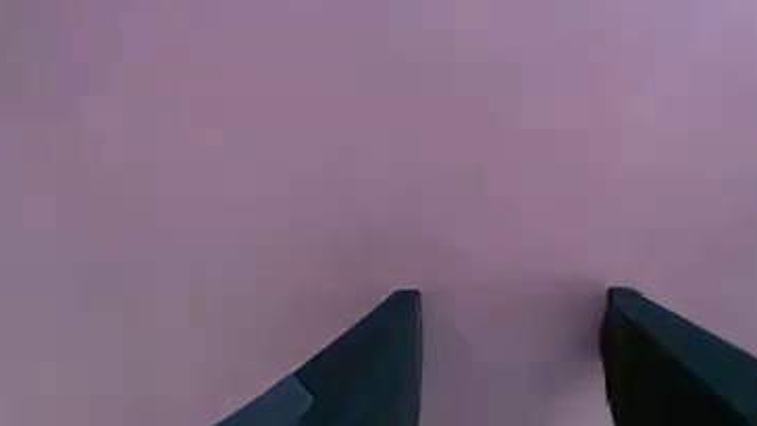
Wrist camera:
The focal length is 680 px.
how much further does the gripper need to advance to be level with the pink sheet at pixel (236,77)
About 14 millimetres, forward only.

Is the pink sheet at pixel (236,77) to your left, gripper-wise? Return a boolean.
true

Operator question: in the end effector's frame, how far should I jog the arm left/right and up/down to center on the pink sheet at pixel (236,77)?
Go 47 millimetres left and 37 millimetres up.

